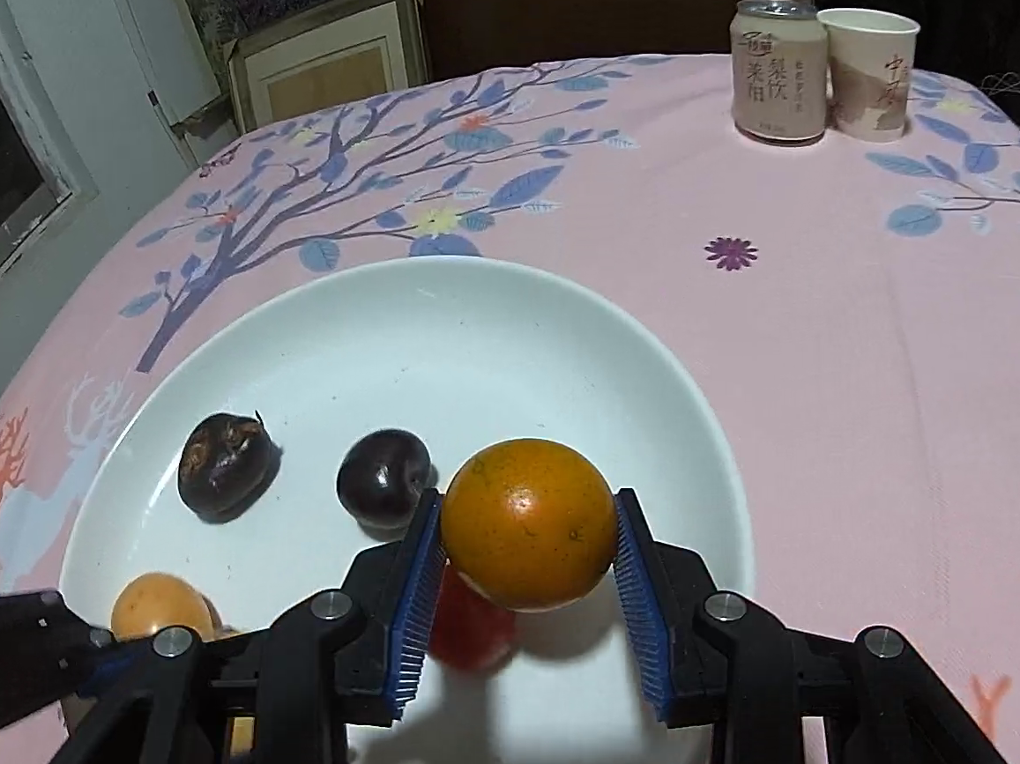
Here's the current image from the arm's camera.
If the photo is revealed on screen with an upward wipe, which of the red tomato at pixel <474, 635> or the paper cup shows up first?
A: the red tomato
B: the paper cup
A
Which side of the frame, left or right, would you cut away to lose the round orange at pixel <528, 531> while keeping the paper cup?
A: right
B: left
B
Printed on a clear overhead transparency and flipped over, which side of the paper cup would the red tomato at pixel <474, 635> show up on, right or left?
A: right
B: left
A
